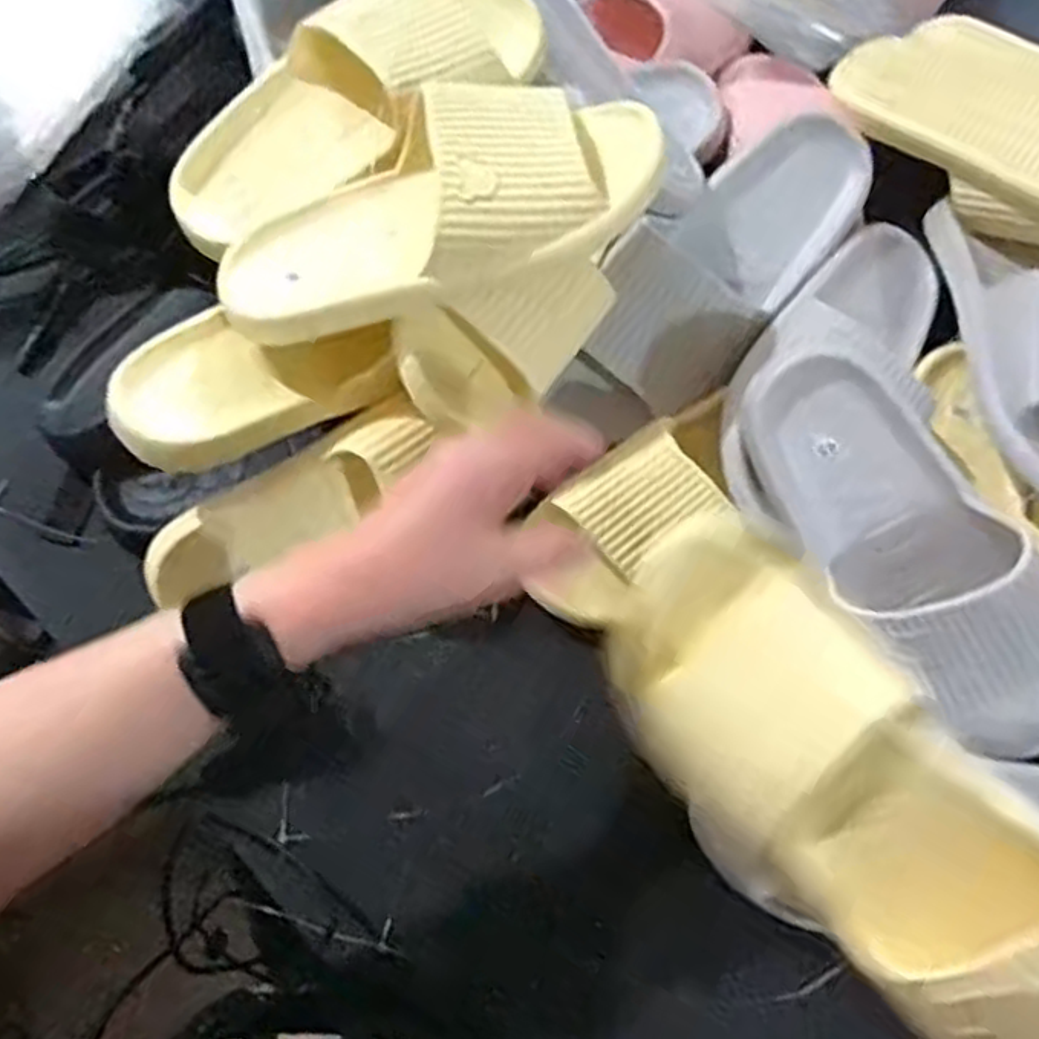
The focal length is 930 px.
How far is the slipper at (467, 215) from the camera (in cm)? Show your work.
Edges: (219, 271), (663, 136)
True size across the view ≈ 24.5 cm
Apparent size = √((663 - 219)² + (271 - 136)²) = 464 px
Distance from the camera = focal length × true size / apparent size = 930 × 24.5 / 464 = 49.1 cm
